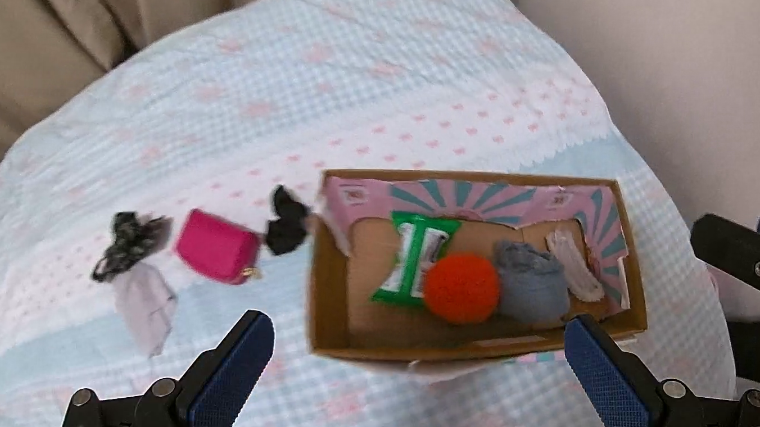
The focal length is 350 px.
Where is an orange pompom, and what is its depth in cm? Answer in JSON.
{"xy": [460, 287], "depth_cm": 31.8}
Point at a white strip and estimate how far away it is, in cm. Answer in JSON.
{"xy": [577, 272], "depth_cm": 34.2}
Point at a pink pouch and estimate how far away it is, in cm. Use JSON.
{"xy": [214, 250], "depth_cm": 33.9}
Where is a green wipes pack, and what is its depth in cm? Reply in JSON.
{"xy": [416, 261], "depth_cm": 34.7}
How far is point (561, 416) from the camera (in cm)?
32.2
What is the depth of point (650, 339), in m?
0.339
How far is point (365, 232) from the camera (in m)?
0.374
